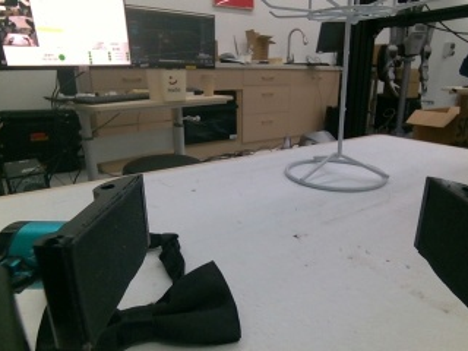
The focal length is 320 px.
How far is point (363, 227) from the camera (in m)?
0.29
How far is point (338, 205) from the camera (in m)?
0.34
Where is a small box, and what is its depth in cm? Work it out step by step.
Location: (167, 84)
Endpoints: (148, 84), (186, 84)
Span in the image = 186 - 148 = 38 px
Physical span: about 18.1 cm
Depth = focal length * physical span / span in the image = 320 * 18.1 / 38 = 152.4 cm
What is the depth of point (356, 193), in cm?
37.3
